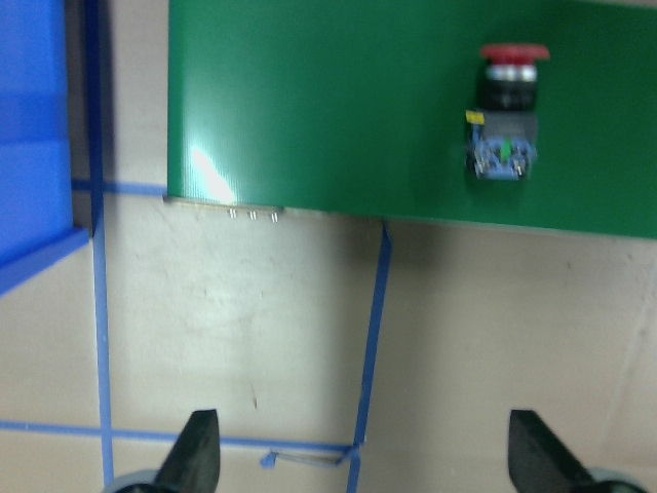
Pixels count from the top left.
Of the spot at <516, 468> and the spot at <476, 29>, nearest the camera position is the spot at <516, 468>.
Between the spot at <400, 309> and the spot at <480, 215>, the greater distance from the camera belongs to the spot at <400, 309>.
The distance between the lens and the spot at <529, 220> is 33.1 centimetres.
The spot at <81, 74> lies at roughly 36.2 centimetres from the camera.
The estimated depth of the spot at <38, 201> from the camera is 33.7 centimetres.
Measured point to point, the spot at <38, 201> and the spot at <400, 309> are 29.6 centimetres apart.
